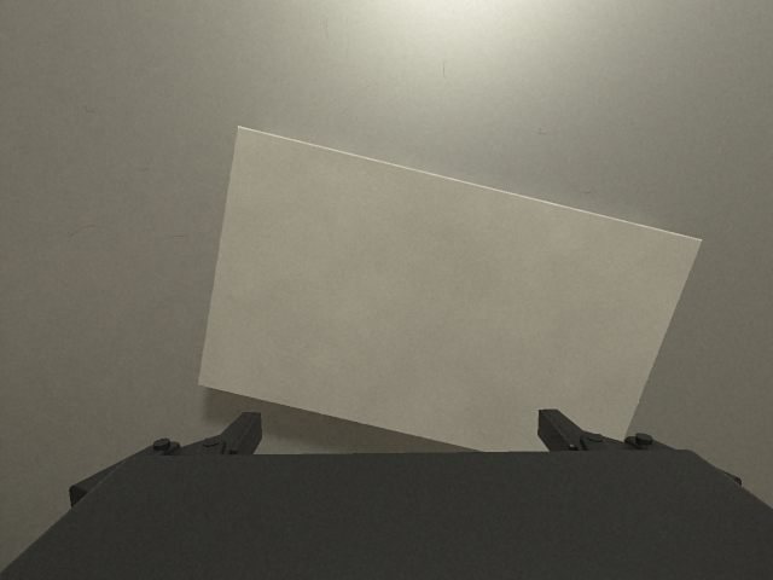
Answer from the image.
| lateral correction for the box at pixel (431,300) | Right |
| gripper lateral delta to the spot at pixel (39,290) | Left by 8.2 inches |
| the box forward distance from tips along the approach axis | 2.5 inches |
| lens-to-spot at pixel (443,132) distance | 8.6 inches |
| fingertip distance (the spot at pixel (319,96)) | 6.7 inches |
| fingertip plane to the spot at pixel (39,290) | 3.8 inches |
